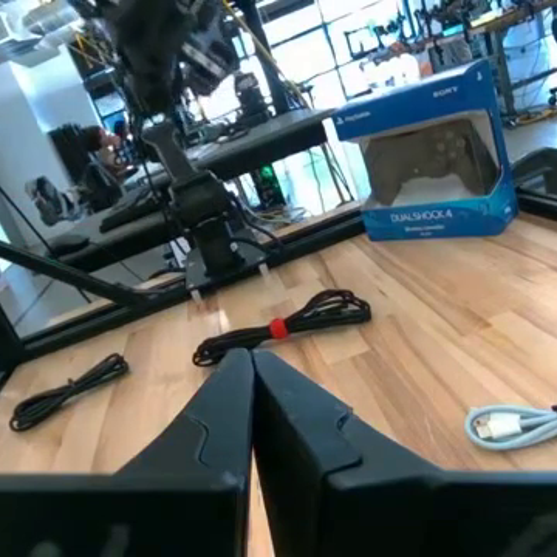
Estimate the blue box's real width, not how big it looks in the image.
Approx. 16.0 cm.
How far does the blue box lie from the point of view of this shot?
Approx. 58.1 cm.
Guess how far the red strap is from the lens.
Approx. 53.1 cm.
